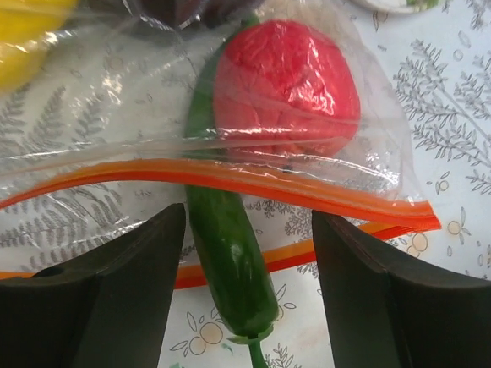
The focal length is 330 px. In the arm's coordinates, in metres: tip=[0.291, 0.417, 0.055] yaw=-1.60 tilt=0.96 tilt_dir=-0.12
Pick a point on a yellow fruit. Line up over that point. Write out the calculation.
Yellow fruit: pixel (16, 29)
Spot straight below the gripper: (245, 210)
Gap right in the image ≈ -0.111 m
Gap up in the image ≈ 0.086 m
Image right, in the arm's axes = (cos(yaw), sin(yaw)) = (cos(-1.60), sin(-1.60)) = (-0.029, -1.000)
Image up, in the arm's axes = (-sin(yaw), cos(yaw)) = (1.000, -0.029)
Move = gap right × image right + gap up × image up = -0.111 × (-0.029, -1.000) + 0.086 × (1.000, -0.029) = (0.089, 0.109) m
Goal = tip + move = (0.291, 0.417) + (0.089, 0.109) = (0.380, 0.526) m
Length of the move = √(0.089² + 0.109²) = 0.141 m
Lined up before the move (within 0.02 m)? 0.141 ≥ 0.02, so no
